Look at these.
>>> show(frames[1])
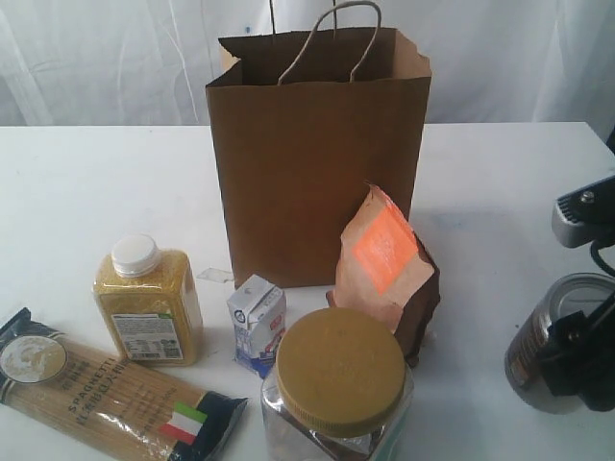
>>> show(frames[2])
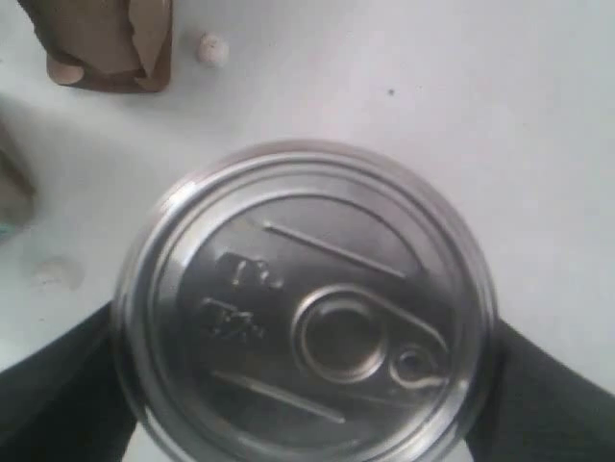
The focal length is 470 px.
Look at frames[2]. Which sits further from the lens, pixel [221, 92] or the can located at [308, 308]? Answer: Pixel [221, 92].
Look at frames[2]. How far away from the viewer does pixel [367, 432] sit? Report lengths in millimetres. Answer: 95 mm.
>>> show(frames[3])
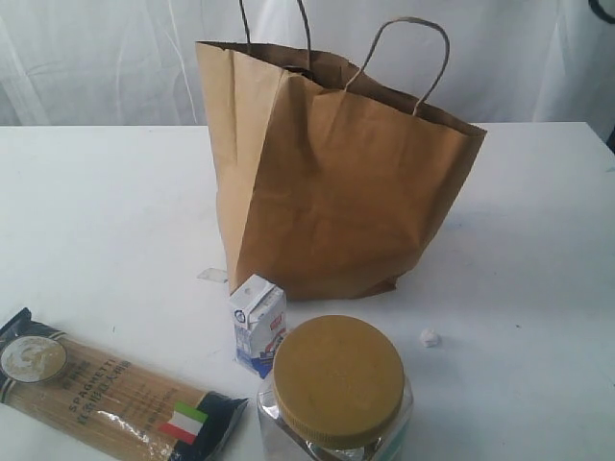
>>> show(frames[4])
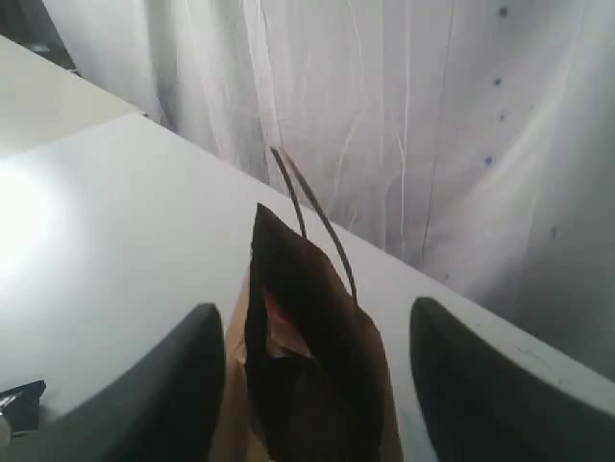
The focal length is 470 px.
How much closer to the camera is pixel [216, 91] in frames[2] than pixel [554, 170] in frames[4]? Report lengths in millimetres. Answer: 238 mm.
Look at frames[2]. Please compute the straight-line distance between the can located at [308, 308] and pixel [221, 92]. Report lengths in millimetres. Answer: 227 mm.
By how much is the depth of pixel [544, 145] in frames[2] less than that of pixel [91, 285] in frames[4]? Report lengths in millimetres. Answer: 359 mm.
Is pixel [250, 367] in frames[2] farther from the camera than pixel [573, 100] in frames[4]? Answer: No.
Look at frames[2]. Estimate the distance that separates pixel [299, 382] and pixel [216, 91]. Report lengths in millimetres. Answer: 232 mm.
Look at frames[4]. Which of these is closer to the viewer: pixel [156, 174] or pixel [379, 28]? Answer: Pixel [379, 28].
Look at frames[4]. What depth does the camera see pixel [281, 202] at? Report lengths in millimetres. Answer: 817 mm.
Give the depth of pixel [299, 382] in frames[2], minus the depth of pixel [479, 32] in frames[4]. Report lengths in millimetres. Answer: -427 mm.
